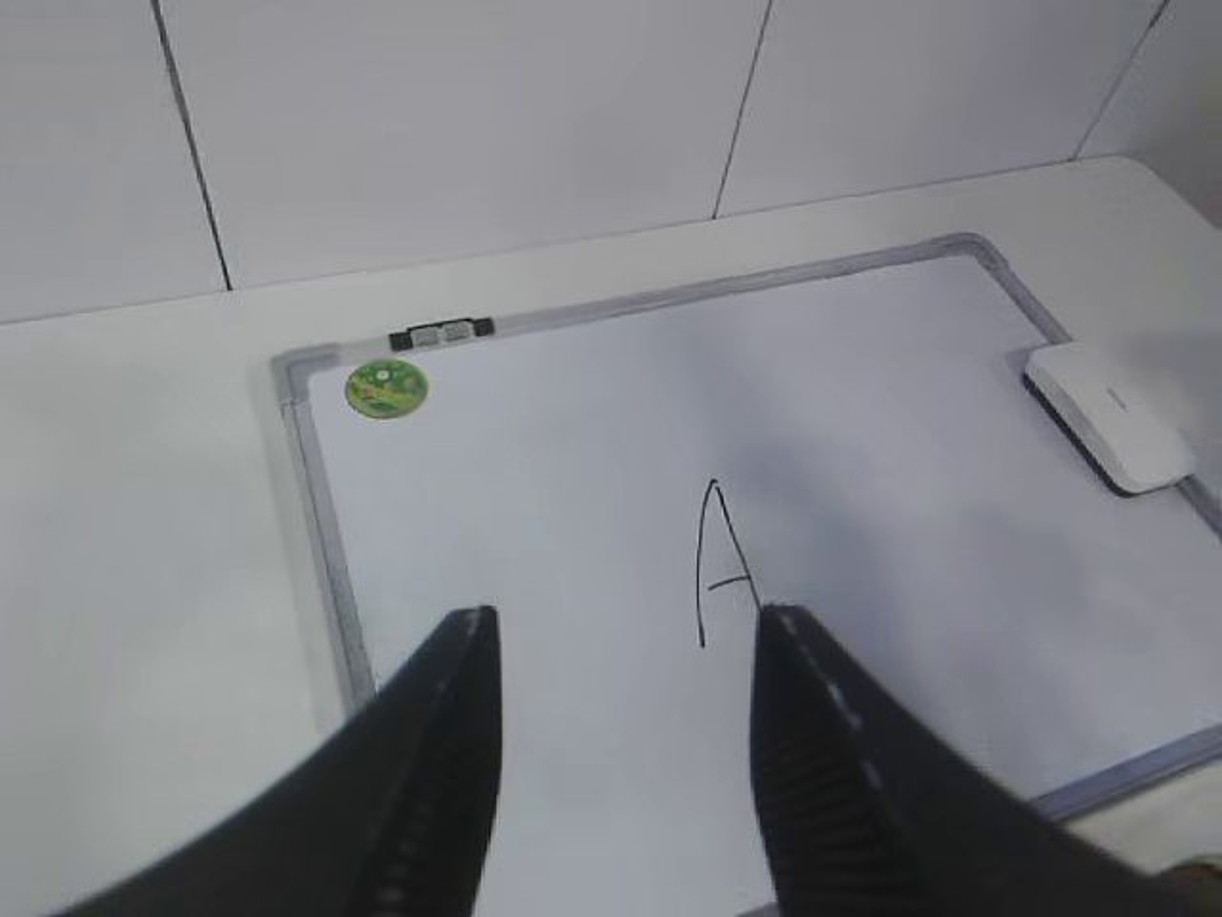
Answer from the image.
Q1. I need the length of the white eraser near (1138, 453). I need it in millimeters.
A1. 126 millimeters.

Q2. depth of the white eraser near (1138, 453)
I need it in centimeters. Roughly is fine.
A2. 65 centimeters.

